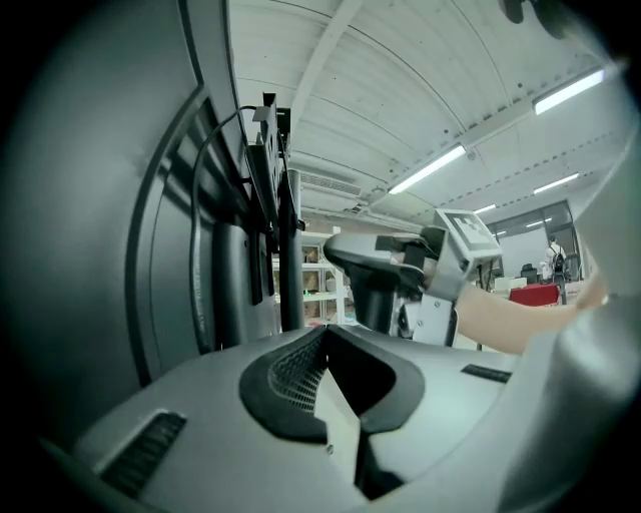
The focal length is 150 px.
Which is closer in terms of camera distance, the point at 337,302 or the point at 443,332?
the point at 443,332

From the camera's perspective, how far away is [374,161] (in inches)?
78.63

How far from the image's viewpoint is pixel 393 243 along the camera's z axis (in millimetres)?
140

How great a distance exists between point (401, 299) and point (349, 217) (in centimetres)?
309.3

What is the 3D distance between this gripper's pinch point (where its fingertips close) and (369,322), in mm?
74

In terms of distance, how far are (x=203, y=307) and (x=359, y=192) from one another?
101.77 inches

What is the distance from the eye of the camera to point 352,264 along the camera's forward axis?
164mm

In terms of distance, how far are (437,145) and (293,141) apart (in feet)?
6.394

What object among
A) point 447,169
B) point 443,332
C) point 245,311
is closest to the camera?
point 443,332

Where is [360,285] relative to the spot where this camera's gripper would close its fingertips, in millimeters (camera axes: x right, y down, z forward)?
(37, -15, 60)

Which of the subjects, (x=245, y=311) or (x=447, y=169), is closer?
(x=245, y=311)

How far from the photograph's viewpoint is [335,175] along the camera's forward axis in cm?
234.4

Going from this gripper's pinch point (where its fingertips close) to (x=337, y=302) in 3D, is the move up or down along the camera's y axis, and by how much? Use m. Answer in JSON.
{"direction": "down", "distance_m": 0.631}

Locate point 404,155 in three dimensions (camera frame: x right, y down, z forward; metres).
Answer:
(1.194, -1.403, 1.816)

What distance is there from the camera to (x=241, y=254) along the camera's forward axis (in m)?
0.220

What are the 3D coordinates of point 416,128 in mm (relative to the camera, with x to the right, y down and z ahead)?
(1141, -1498, 1343)

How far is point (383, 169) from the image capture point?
2161 millimetres

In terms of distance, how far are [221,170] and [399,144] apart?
2270mm

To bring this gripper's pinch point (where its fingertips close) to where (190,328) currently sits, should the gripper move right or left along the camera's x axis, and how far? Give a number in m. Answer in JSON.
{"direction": "left", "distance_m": 0.140}

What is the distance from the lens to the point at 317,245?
2.732 meters

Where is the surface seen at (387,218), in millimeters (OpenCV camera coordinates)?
(1513, -777, 3299)

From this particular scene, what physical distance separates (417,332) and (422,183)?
3189mm

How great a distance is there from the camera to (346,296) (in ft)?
7.006

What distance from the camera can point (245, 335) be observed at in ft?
0.631

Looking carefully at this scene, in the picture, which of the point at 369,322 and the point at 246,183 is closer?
the point at 369,322

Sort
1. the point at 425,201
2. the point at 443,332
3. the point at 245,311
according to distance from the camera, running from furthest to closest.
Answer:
the point at 425,201 > the point at 245,311 > the point at 443,332

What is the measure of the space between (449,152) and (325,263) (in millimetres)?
2109
